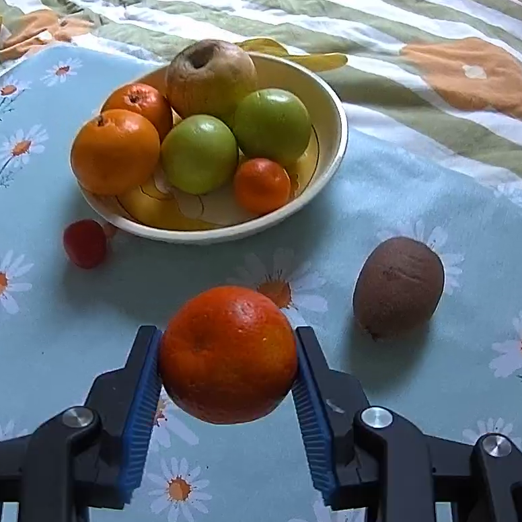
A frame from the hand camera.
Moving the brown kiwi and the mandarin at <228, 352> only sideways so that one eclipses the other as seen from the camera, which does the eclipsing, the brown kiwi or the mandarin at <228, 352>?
the mandarin
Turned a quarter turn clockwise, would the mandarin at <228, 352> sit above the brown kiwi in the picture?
yes
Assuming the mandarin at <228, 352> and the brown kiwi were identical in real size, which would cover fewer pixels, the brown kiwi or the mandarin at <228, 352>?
the brown kiwi
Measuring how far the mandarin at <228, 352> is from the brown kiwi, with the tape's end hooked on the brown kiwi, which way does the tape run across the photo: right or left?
left
